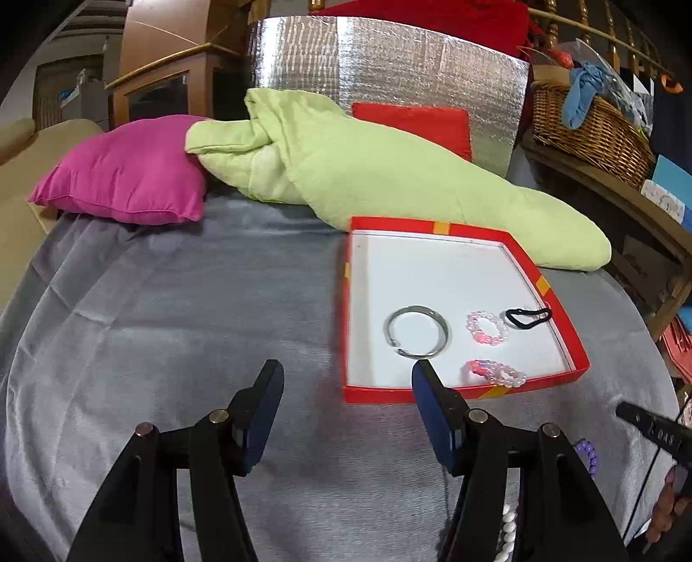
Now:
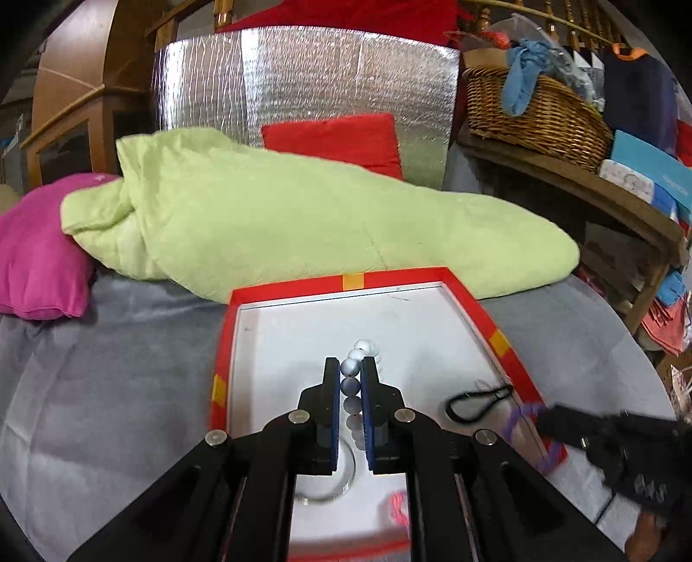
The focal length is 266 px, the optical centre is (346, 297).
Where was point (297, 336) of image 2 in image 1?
[400, 255]
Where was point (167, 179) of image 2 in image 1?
[303, 126]
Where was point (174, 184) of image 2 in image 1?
[312, 130]
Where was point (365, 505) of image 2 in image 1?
[451, 367]
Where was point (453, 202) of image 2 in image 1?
[516, 188]
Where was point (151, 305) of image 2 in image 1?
[264, 224]
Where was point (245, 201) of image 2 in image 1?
[372, 153]
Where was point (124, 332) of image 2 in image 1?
[236, 241]
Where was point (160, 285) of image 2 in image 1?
[278, 209]
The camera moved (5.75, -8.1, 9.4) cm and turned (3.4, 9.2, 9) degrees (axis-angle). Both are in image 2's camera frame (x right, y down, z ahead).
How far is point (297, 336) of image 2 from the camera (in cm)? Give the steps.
Same point in image 1: (400, 255)
Lens distortion: small
With the camera's turn undone = (400, 255) rotated by (-3.4, -9.2, -9) degrees = (351, 267)
Disparity in y = 267 - 336 = -69 px
Pixels from centre = 267 - 297 = -30 px
Depth = (focal length · move down - pixels from centre · move ahead) / disparity = (266 · (-8.1) - (-30) · 9.4) / (-69) = (-2154.6 - (-282)) / (-69) = -1872.6 / (-69) = 27.1 cm
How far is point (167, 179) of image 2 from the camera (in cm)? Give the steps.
Same point in image 1: (303, 126)
Lens distortion: too large to triangulate
Depth by eye ≈ 24.3 cm
